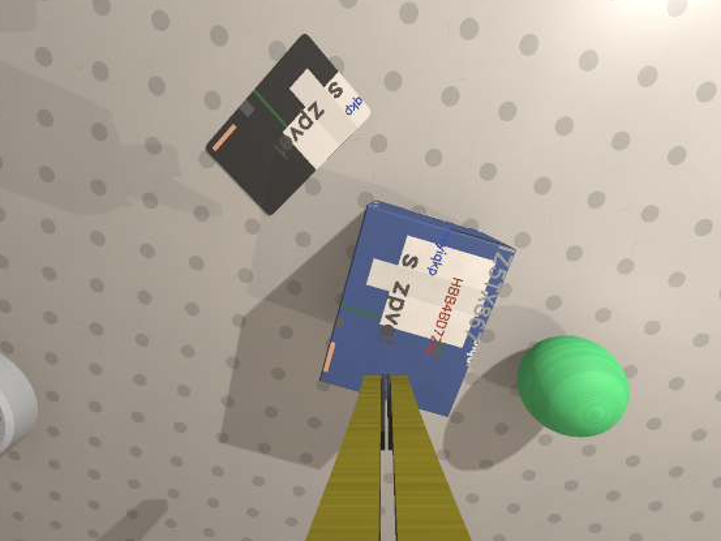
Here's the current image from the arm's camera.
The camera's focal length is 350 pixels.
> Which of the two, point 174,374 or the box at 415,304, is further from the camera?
point 174,374
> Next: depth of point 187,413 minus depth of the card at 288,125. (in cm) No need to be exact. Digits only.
5
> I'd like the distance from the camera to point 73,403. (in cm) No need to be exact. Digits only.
27
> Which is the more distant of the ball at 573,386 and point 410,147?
point 410,147
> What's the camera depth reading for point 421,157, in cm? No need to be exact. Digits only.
20
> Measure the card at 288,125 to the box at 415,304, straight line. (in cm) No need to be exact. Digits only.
13
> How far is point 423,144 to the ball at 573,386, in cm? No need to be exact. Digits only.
15
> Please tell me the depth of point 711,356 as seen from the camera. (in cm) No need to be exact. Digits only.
21
